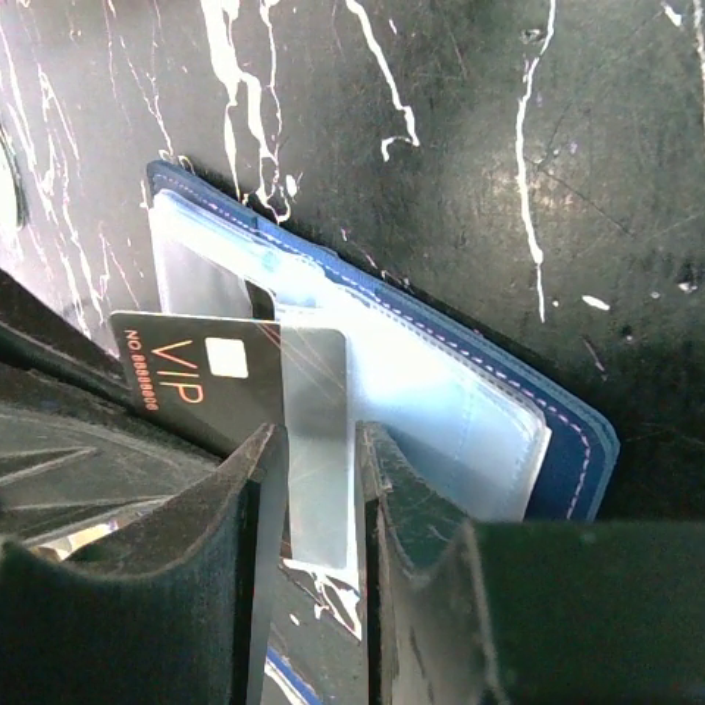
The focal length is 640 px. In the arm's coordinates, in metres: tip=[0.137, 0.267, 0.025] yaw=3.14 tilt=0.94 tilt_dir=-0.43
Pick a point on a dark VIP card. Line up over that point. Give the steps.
Dark VIP card: pixel (200, 363)
Spot straight below the gripper: (335, 425)
Gap right in the picture ≈ -0.023 m
Gap up in the picture ≈ 0.015 m
Picture right, in the arm's axes = (cos(yaw), sin(yaw)) = (cos(3.14), sin(3.14)) = (-1.000, 0.002)
Picture up, in the arm's axes = (-sin(yaw), cos(yaw)) = (-0.002, -1.000)
Move = gap right * picture right + gap up * picture up = -0.023 * (-1.000, 0.002) + 0.015 * (-0.002, -1.000) = (0.023, -0.015) m
Goal = tip + move = (0.137, 0.267) + (0.023, -0.015) = (0.160, 0.252) m
Length of the move = sqrt(0.023^2 + (-0.015)^2) = 0.027 m
Lined up before the move (within 0.02 m)? 0.027 >= 0.02, so no
